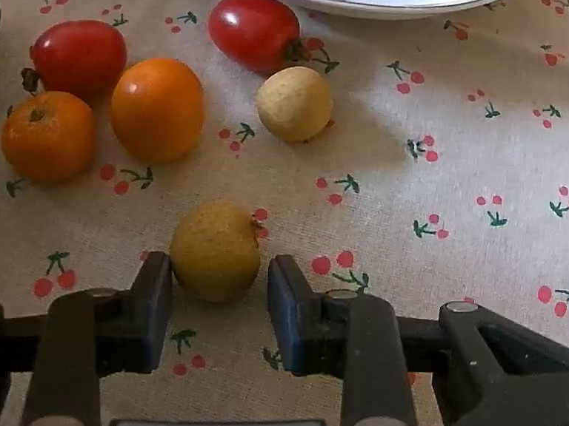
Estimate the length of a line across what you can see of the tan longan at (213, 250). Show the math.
Real size ≈ 3.1 cm
Edge pixels: (210, 201), (218, 304)
Size in the image = √((218 − 210)² + (304 − 201)²) = 103 px
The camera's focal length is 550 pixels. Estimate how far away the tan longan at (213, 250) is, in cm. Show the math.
Distance = focal length × real size / size in the image = 550 × 3.1 / 103 = 16.6 cm
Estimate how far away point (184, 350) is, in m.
0.161
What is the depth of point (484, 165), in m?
0.189
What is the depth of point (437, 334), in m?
0.087
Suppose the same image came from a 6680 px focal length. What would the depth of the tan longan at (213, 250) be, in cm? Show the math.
Distance = focal length × real size / size in the image = 6680 × 3.1 / 103 = 201.0 cm
